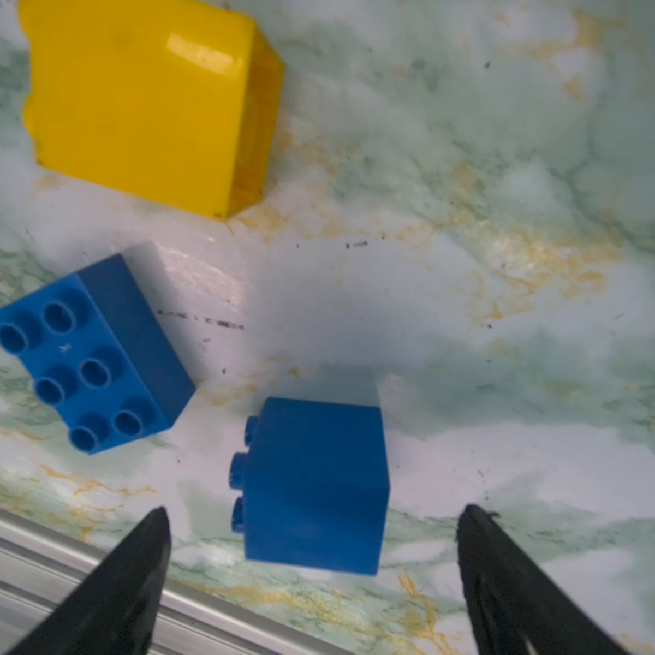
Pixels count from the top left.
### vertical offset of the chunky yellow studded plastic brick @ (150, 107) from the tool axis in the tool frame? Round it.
The gripper should go 4 in up.

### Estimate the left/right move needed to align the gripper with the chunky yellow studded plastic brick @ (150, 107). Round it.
My estimate is 1 in left.

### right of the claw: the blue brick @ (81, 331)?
No.

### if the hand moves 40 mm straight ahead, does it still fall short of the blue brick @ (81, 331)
No.

